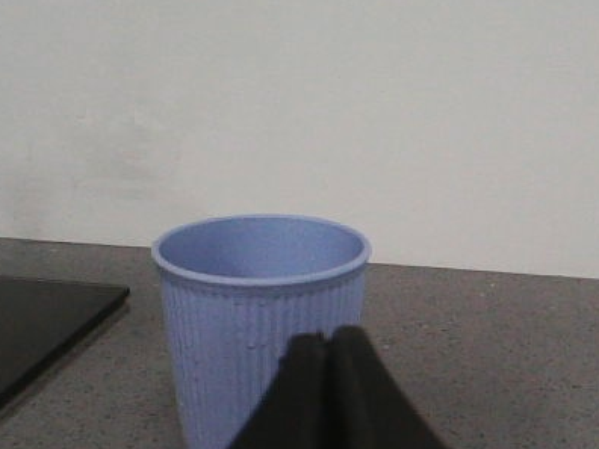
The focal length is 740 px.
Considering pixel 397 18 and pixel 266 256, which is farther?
pixel 397 18

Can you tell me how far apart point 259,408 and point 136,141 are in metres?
0.54

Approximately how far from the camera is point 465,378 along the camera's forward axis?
1.329 feet

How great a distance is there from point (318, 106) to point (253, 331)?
1.113 feet

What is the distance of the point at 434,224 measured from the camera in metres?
0.57

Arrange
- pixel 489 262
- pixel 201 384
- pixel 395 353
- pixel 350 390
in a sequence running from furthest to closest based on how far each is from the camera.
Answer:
pixel 489 262 > pixel 395 353 > pixel 201 384 > pixel 350 390

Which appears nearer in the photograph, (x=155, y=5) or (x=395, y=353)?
(x=395, y=353)

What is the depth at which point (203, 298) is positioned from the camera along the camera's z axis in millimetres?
251

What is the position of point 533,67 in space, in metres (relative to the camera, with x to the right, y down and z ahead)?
(0.169, -0.114, 0.525)

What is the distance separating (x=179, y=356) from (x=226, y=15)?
1.163 feet

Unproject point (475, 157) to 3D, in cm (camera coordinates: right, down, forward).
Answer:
(13.3, -5.0, 55.1)

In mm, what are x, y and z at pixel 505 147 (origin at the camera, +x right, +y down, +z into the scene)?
(154, -57, 545)

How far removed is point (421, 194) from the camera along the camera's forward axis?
567mm

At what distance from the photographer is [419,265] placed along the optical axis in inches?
22.98

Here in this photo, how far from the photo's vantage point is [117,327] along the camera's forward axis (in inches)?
18.59

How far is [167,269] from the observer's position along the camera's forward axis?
0.26 m

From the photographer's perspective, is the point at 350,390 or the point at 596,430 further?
the point at 596,430

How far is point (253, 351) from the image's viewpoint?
0.835ft

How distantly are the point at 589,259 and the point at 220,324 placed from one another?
0.39 metres

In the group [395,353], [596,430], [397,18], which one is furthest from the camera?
[397,18]

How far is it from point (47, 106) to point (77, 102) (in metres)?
0.03

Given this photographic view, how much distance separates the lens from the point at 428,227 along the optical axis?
574 mm

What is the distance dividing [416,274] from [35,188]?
0.32 m
